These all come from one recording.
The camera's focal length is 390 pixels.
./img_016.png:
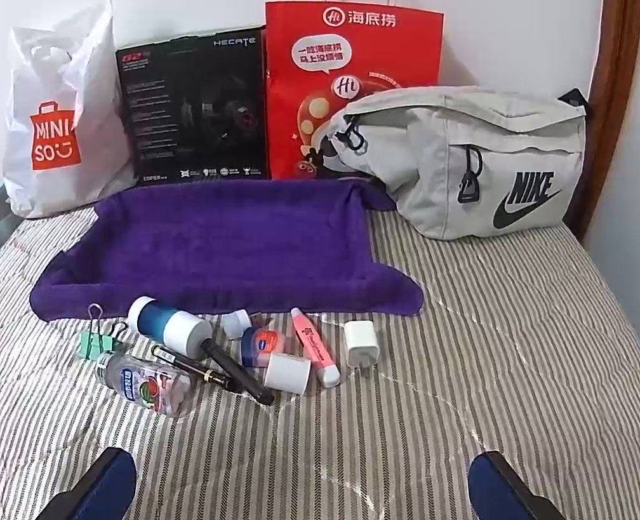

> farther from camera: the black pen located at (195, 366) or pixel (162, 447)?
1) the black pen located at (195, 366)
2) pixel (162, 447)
1) the black pen located at (195, 366)
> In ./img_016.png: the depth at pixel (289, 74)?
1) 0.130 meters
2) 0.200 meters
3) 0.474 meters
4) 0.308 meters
3) 0.474 meters
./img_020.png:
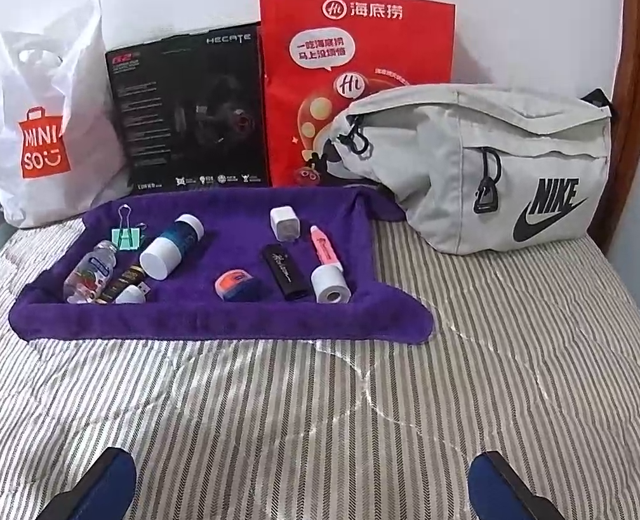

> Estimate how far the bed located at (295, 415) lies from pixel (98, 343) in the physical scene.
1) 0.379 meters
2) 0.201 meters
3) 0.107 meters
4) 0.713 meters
2) 0.201 meters
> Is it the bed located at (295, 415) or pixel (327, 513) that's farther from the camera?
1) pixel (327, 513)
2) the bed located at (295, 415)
2) the bed located at (295, 415)
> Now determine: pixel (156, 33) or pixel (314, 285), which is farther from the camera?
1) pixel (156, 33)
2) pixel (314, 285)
1) pixel (156, 33)
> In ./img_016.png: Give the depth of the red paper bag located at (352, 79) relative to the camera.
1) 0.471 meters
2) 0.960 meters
1) 0.471 meters
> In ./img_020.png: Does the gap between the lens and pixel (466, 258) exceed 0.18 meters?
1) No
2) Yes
2) Yes
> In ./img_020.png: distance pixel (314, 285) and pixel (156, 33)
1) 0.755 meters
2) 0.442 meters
2) 0.442 meters
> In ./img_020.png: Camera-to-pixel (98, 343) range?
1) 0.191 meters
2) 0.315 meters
2) 0.315 meters
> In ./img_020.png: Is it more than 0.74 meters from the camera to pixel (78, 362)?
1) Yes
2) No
2) No
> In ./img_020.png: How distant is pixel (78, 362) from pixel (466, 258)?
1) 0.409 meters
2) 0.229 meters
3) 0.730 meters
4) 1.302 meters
1) 0.409 meters
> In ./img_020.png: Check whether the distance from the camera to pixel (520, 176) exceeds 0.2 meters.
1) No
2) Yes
2) Yes
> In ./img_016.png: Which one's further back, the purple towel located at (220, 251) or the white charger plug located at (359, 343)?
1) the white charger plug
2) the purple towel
2) the purple towel
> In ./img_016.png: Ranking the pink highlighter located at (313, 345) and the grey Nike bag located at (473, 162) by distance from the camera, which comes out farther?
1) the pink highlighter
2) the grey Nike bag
2) the grey Nike bag
